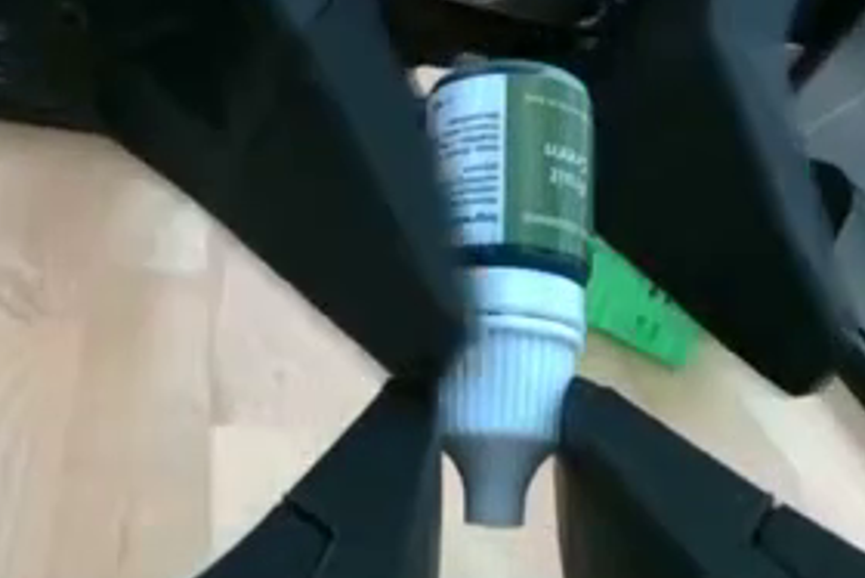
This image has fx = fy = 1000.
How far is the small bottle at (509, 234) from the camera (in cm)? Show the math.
True size: about 5.2 cm
Endpoints: (509, 60), (509, 527)
Size in the image = 527 - 60 = 467 px
Distance from the camera = focal length * true size / size in the image = 1000 * 5.2 / 467 = 11.1 cm
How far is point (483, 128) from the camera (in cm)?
11.3
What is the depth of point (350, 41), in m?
0.114
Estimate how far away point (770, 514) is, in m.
0.072
